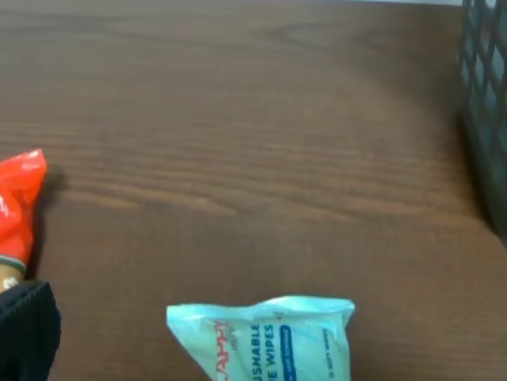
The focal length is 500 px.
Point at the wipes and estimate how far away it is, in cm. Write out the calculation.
Position in the image: (267, 354)
Edges: (190, 353), (349, 353)
Size in pixels = 349 - 190 = 159 px
Real size ≈ 6.7 cm
Distance = focal length * real size / size in pixels = 500 * 6.7 / 159 = 21.1 cm
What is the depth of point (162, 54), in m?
0.469
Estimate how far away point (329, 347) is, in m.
0.209
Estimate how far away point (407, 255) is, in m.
0.290
